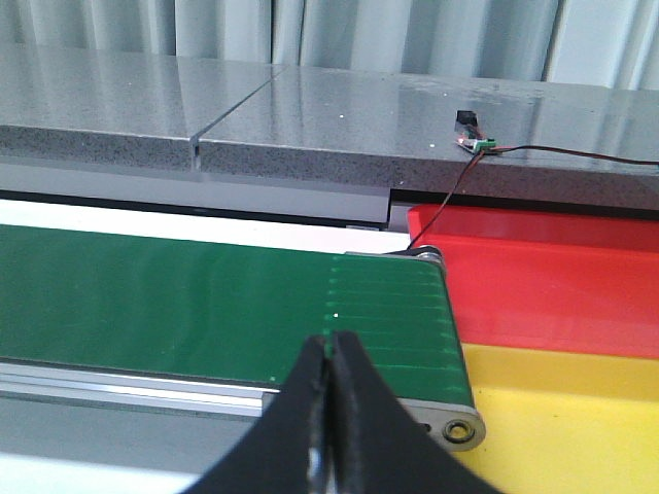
Which way, right or left, should the robot turn its wrist to bring the yellow tray at (570, 417) to the middle of the picture? Answer: Right
Say the yellow tray at (570, 417) is blown leftward. Does it drift toward the edge or the middle of the image? Answer: The middle
